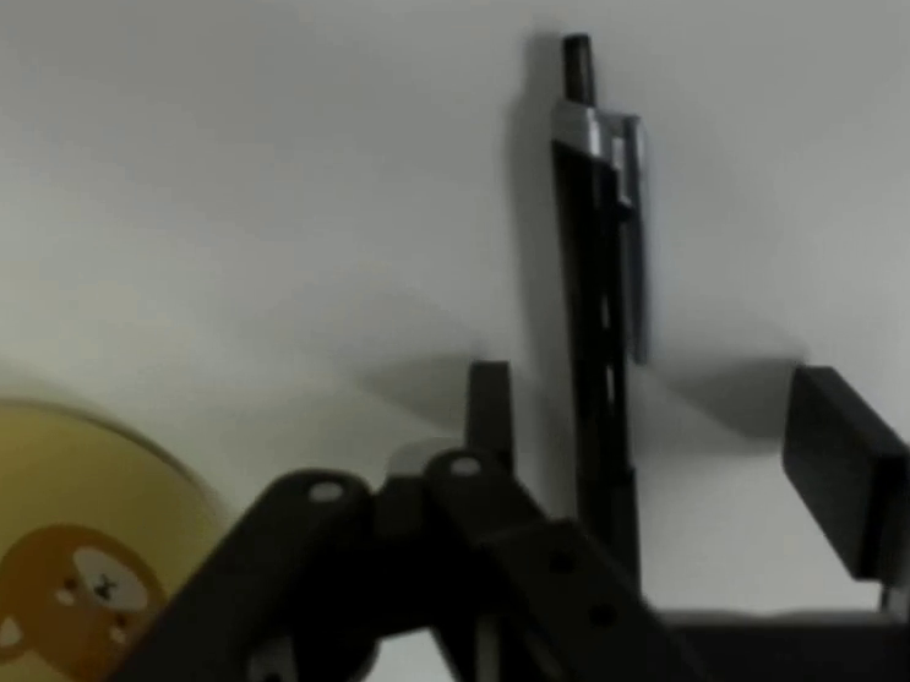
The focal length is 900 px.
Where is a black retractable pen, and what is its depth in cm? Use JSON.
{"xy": [595, 136], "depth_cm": 14.8}
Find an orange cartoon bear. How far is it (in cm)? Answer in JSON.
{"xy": [78, 593], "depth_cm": 13.7}
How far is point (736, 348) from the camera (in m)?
0.168
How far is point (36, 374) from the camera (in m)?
0.173
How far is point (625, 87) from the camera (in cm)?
14.9
